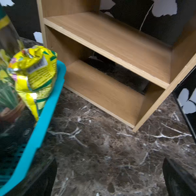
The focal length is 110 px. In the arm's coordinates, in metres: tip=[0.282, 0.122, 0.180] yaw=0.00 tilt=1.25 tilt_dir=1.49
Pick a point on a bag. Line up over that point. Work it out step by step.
Bag: pixel (34, 71)
Where the gripper would land: (88, 192)
Offset right in the picture ~ -0.108 m
Offset up in the picture ~ 0.106 m
Picture right, in the arm's axes = (cos(yaw), sin(yaw)) = (cos(0.00), sin(0.00)) = (1.000, 0.000)
Picture up, in the arm's axes = (-sin(yaw), cos(yaw)) = (0.000, 1.000)
Move = offset right * picture right + offset up * picture up = -0.108 * (1.000, 0.000) + 0.106 * (0.000, 1.000) = (-0.108, 0.106) m
Goal = tip + move = (0.282, 0.122) + (-0.108, 0.106) = (0.174, 0.228) m
Distance to move = sqrt((-0.108)**2 + 0.106**2) = 0.151 m
Lined up before moving (within 0.02 m)? 0.151 >= 0.02, so no
